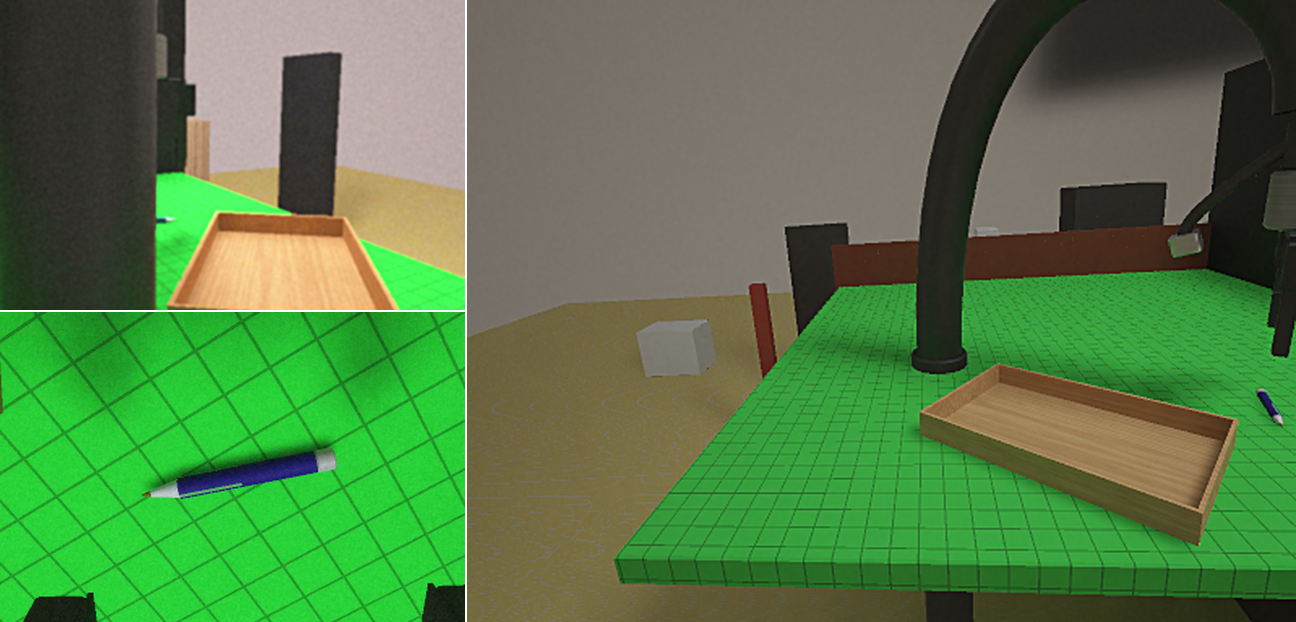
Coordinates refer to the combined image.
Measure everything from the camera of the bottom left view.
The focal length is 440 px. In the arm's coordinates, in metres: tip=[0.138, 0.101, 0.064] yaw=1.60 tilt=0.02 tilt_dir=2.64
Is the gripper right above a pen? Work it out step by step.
Pen: at (247, 474)
Spot straight below the gripper: (242, 471)
Offset right in the picture ≈ 0.002 m
Offset up in the picture ≈ 0.000 m
Picture right, in the arm's axes = (cos(yaw), sin(yaw)) = (cos(1.60), sin(1.60)) = (-0.029, 1.000)
Picture up, in the arm's axes = (-sin(yaw), cos(yaw)) = (-1.000, -0.029)
Move = offset right × picture right + offset up × picture up = 0.002 × (-0.029, 1.000) + 0.000 × (-1.000, -0.029) = (0.000, 0.002) m
Goal = tip + move = (0.138, 0.101) + (0.000, 0.002) = (0.138, 0.103) m
Distance to move = √(0.000² + 0.002²) = 0.002 m
Lined up (within 0.02 m)? 0.002 < 0.02, so yes
